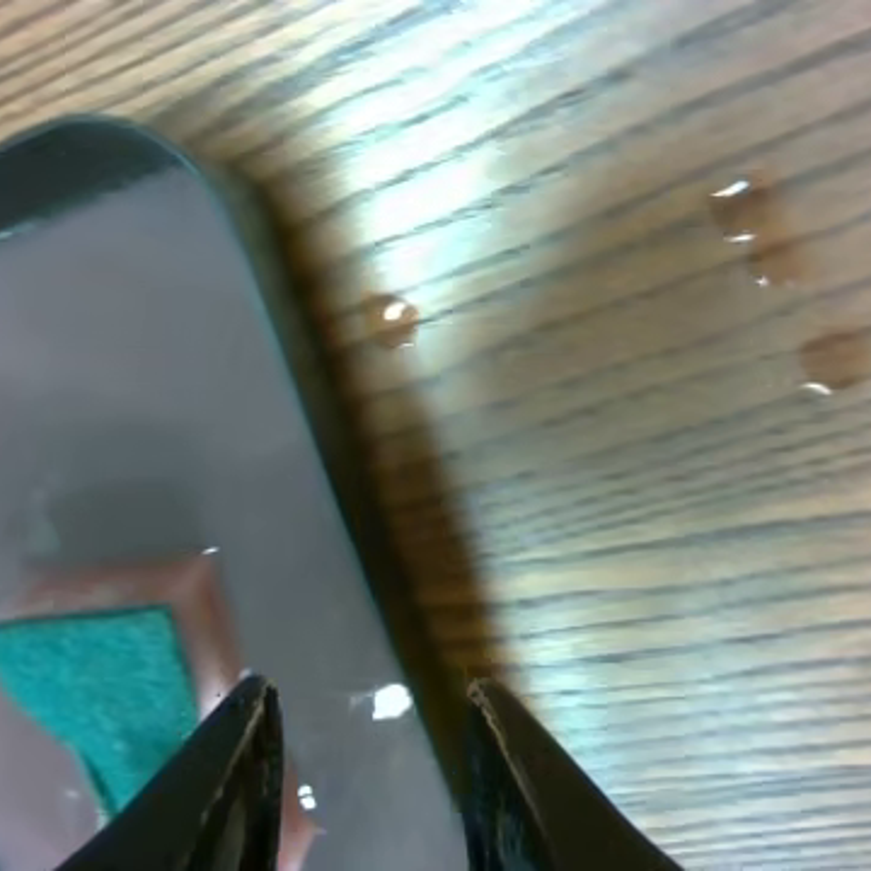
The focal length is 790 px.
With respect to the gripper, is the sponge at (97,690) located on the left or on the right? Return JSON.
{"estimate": "left"}
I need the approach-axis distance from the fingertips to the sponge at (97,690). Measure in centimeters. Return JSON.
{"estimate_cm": 7}
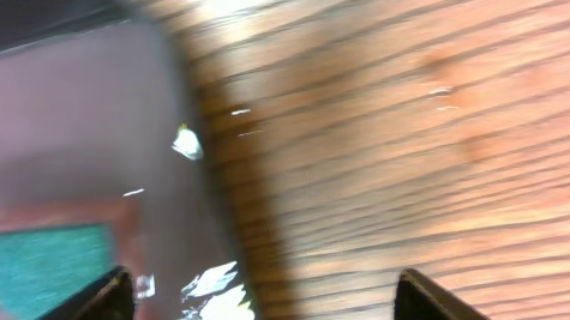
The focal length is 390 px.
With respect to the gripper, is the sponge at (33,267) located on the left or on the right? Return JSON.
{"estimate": "left"}
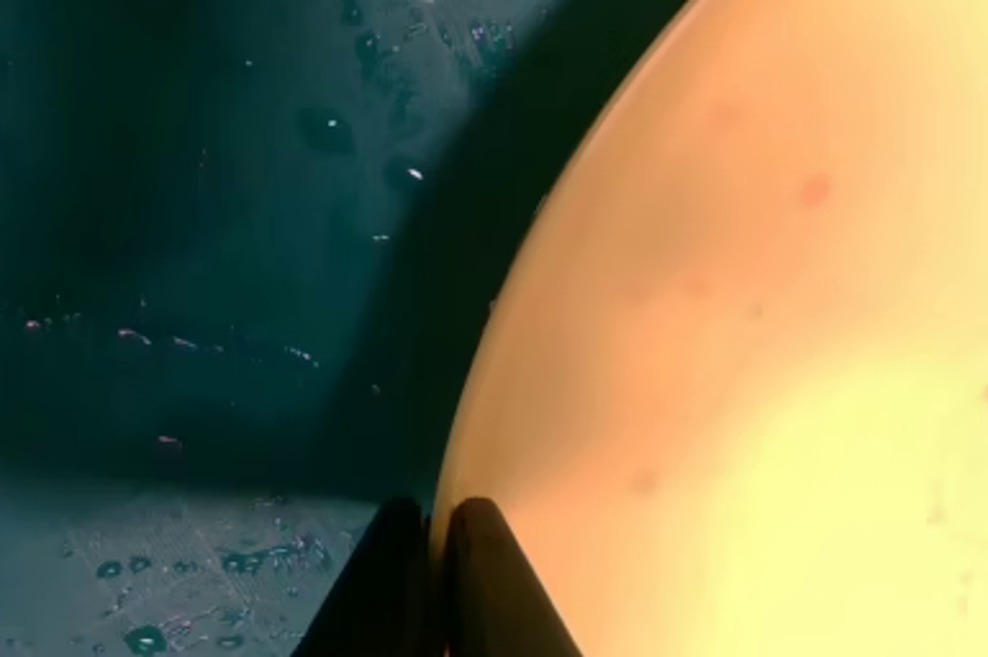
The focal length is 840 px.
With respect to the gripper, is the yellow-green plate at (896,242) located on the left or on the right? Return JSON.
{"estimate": "right"}
